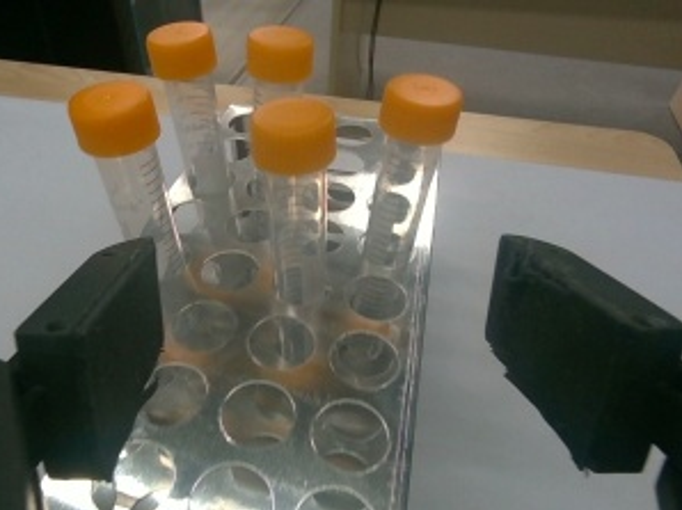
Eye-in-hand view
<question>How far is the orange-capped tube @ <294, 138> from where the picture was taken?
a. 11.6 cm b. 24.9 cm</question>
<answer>a</answer>
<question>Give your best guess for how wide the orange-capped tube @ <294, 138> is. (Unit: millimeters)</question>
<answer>20 mm</answer>
